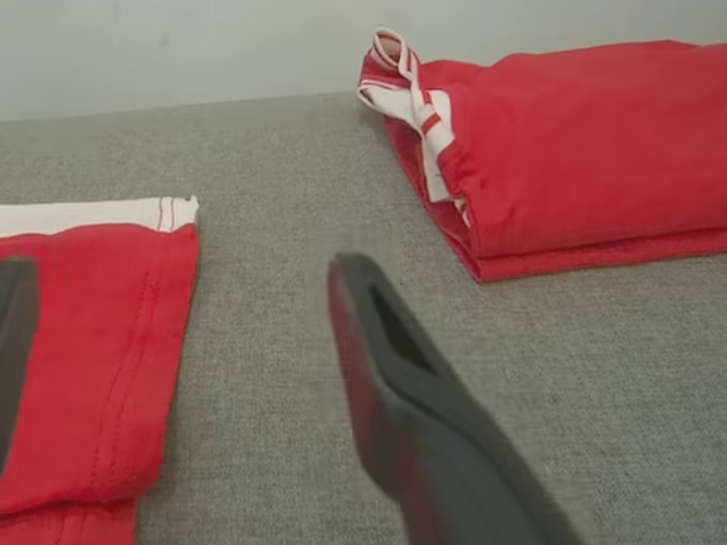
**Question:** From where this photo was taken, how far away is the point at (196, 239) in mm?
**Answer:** 239 millimeters

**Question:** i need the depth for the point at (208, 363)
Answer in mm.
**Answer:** 202 millimeters

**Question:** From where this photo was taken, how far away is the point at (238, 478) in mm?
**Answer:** 176 millimeters

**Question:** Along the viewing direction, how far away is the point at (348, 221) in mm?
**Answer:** 263 millimeters

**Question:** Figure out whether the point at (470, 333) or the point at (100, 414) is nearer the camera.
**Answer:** the point at (100, 414)

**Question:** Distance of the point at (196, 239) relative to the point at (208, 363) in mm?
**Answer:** 53 millimeters

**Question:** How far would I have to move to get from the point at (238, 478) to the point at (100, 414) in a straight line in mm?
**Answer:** 37 millimeters

